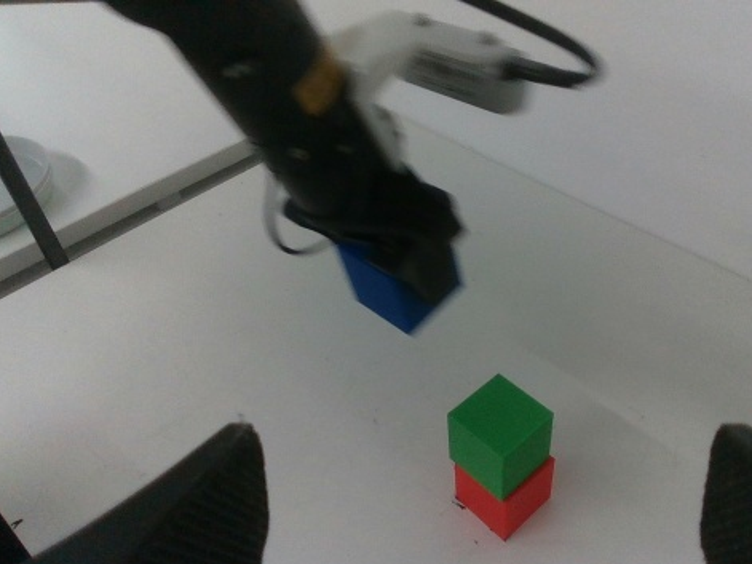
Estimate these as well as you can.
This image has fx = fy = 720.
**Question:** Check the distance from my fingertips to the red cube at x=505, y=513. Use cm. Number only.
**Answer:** 38.5

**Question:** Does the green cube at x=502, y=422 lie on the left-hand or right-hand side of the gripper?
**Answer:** right

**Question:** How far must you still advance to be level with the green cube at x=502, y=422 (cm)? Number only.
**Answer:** 30.1

